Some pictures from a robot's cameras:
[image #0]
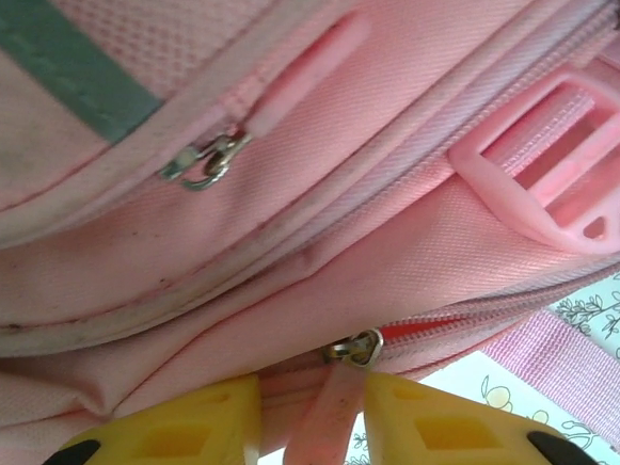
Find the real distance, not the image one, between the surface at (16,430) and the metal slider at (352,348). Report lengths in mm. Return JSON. {"value_mm": 72}
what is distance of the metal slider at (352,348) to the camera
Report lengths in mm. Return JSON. {"value_mm": 92}
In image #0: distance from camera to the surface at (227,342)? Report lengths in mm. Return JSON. {"value_mm": 84}
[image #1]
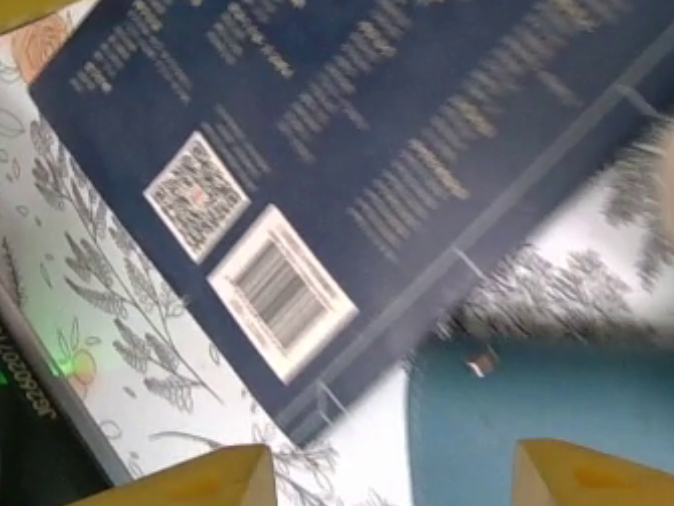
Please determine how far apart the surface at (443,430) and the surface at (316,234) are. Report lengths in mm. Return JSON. {"value_mm": 54}
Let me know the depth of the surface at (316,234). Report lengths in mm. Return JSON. {"value_mm": 187}
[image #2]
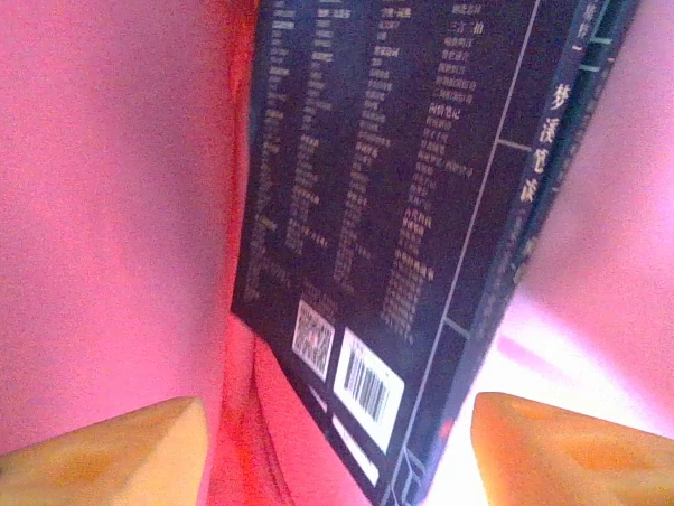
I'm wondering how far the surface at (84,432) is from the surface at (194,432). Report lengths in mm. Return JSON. {"value_mm": 20}
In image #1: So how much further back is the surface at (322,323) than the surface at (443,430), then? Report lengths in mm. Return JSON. {"value_mm": 26}
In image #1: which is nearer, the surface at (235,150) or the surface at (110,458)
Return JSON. {"value": "surface at (235,150)"}
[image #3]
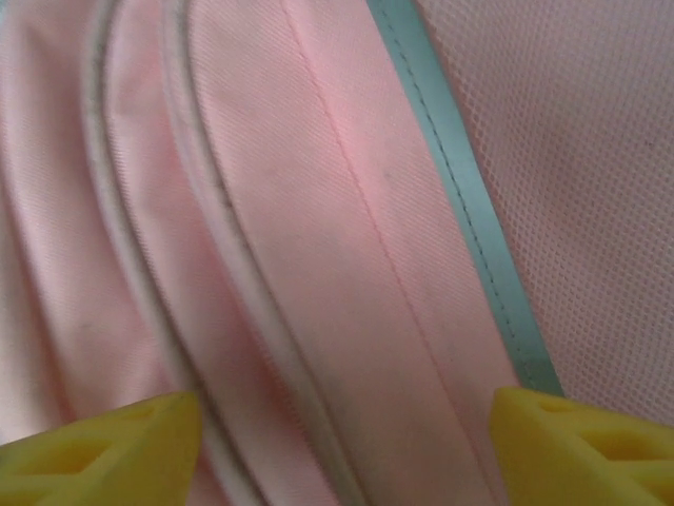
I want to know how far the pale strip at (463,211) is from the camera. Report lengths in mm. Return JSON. {"value_mm": 100}
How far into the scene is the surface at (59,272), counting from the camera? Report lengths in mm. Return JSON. {"value_mm": 104}
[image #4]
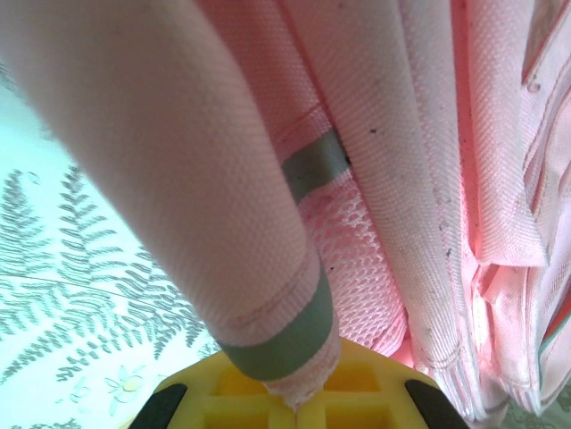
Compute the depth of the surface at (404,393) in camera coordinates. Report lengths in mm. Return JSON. {"value_mm": 59}
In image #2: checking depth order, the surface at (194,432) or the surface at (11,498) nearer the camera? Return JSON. {"value": "surface at (11,498)"}
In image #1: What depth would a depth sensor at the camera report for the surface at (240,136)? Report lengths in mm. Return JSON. {"value_mm": 197}
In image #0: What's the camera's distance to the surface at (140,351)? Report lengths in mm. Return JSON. {"value_mm": 83}
